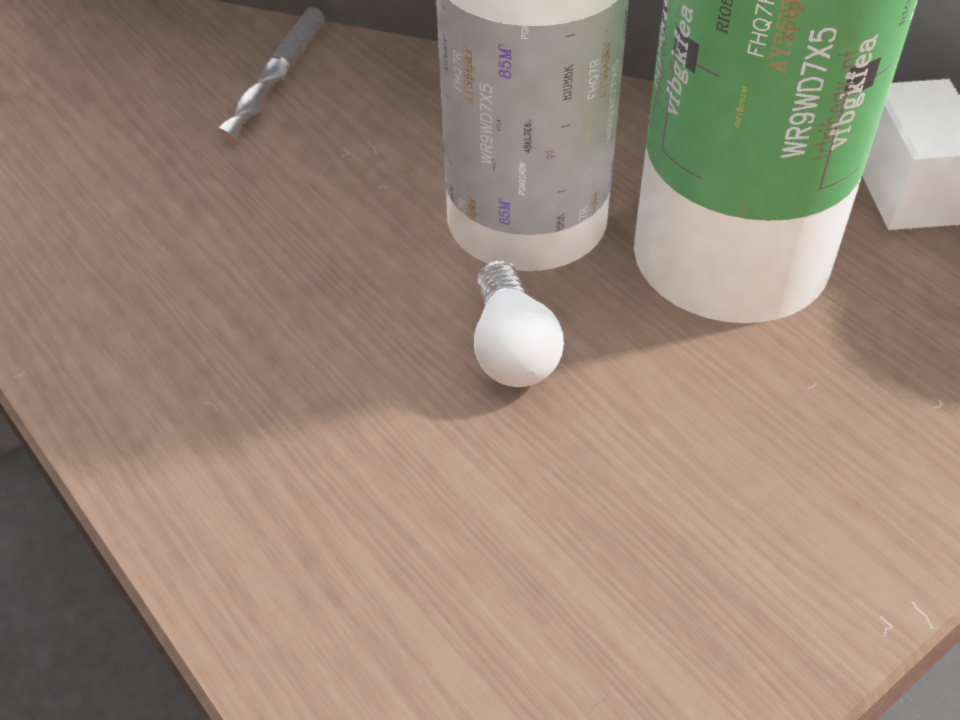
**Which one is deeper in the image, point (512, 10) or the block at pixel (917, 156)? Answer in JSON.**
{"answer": "block at pixel (917, 156)"}

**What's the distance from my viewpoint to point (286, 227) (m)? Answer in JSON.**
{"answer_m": 0.354}

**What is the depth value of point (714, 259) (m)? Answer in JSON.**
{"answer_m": 0.309}

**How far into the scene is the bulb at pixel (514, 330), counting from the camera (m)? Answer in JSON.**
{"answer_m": 0.293}

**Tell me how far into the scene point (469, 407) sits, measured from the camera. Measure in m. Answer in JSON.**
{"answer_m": 0.306}

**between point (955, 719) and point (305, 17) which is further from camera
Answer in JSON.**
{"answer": "point (955, 719)"}

